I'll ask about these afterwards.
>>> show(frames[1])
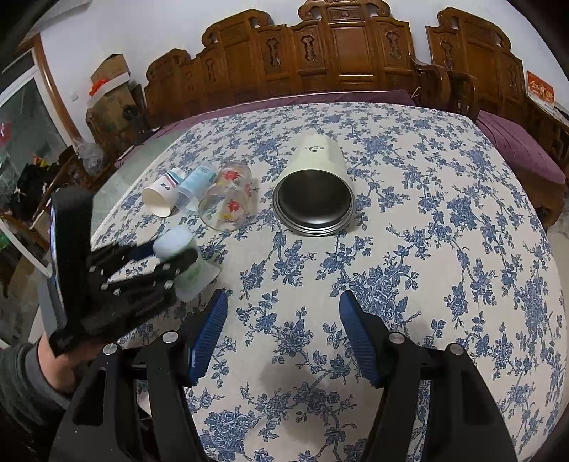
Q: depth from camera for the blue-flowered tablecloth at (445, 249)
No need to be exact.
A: The depth is 21 cm.
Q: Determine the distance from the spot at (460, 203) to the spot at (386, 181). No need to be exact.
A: The distance is about 12 cm.
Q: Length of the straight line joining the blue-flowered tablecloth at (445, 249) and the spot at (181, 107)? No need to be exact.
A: Roughly 191 cm.
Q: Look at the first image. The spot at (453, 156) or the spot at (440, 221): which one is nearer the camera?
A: The closer one is the spot at (440, 221).
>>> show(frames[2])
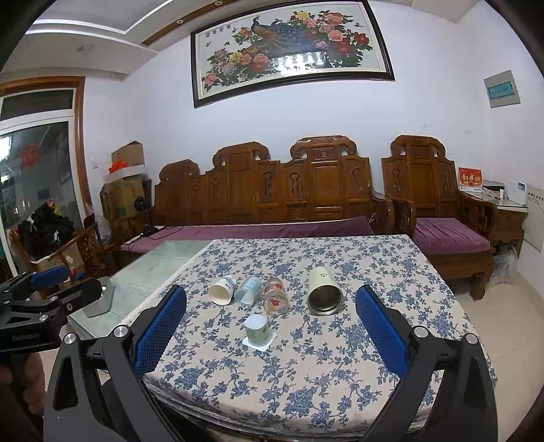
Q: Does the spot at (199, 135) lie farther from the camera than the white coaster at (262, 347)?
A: yep
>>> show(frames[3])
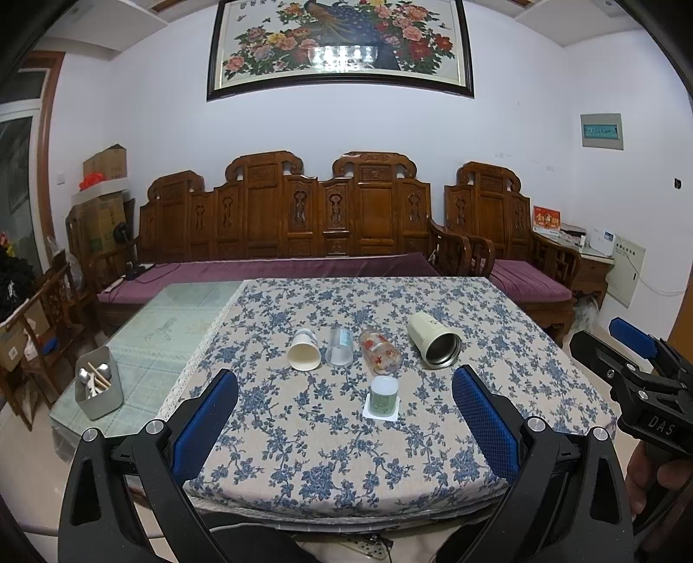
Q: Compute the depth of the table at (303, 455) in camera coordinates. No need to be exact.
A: 36 cm from the camera.
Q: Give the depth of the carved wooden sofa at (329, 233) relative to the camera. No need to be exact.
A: About 159 cm from the camera.
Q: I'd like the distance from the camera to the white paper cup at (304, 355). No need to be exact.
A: It's about 54 cm away.
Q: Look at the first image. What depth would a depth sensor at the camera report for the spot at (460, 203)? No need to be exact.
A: Close to 24 cm.
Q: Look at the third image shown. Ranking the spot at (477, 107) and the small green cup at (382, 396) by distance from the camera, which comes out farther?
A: That's the spot at (477, 107).
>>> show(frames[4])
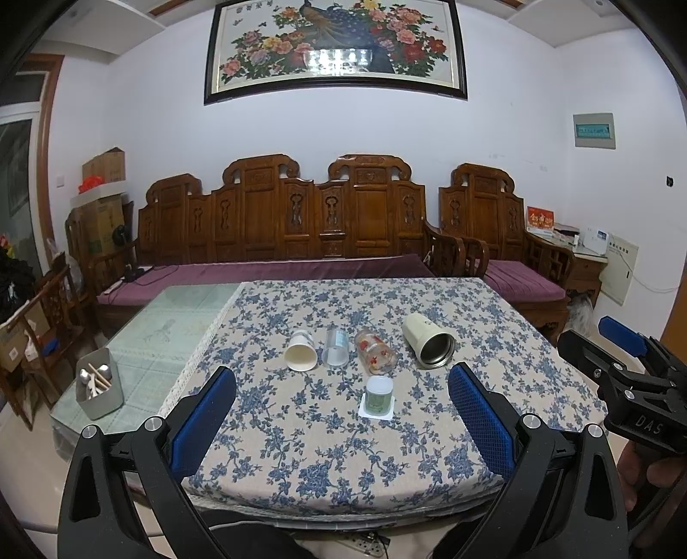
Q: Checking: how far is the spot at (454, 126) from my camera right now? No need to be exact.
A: I'd estimate 140 cm.
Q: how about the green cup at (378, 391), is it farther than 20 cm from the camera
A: yep
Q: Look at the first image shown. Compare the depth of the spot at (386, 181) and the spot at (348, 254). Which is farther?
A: the spot at (386, 181)
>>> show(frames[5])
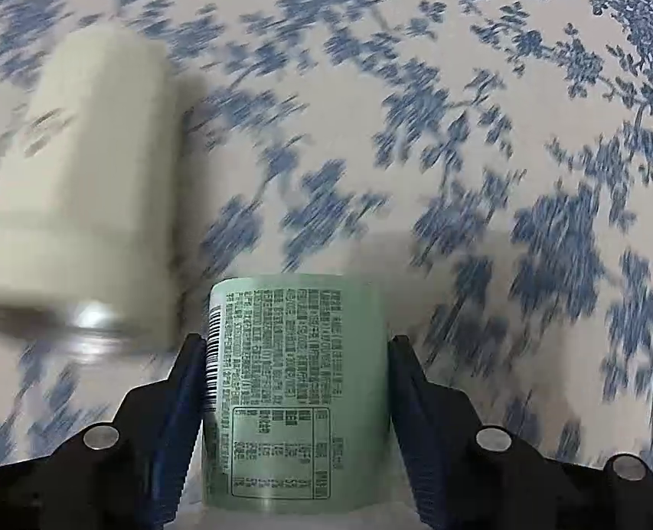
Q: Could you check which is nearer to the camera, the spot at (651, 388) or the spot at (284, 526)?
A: Pretty sure it's the spot at (284, 526).
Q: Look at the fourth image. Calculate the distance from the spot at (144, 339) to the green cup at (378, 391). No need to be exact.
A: My estimate is 70 cm.
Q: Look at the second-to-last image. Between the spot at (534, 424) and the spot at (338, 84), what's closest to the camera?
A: The spot at (534, 424) is closer.
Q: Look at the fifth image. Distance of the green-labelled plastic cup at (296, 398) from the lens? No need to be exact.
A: Looks like 10 cm.
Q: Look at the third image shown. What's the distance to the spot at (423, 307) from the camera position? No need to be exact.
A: 80 cm or so.
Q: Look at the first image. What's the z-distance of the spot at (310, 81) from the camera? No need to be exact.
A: 102 cm or so.
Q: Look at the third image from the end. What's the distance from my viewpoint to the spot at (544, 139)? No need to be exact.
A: 134 cm from the camera.
